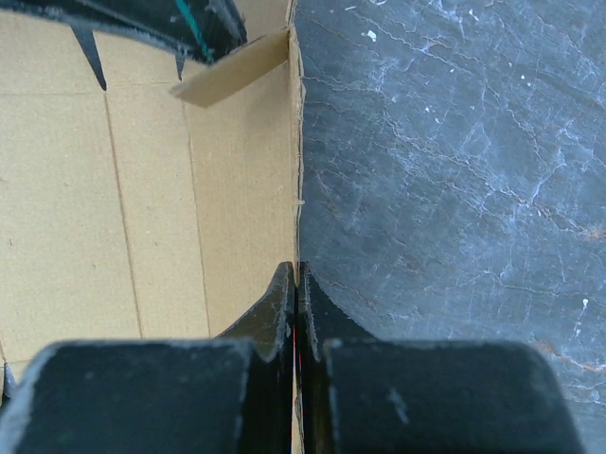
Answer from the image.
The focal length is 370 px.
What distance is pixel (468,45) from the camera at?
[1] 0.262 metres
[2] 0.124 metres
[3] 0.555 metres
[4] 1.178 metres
1
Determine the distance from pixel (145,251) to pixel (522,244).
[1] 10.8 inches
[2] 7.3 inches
1
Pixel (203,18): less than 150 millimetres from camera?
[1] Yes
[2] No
1
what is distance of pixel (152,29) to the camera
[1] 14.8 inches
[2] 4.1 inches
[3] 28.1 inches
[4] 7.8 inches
2
